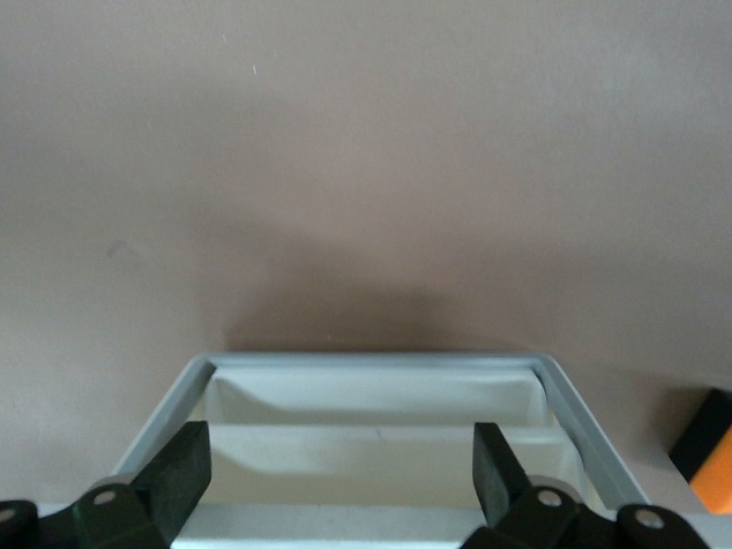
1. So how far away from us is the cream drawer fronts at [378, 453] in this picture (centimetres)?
28.3
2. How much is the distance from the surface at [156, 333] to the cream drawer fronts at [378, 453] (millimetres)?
212
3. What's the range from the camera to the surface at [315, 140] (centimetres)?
30.4
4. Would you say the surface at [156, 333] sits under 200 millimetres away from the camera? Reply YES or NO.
NO
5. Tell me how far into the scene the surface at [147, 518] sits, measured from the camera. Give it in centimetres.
9.2
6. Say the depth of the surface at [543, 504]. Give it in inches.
4.0
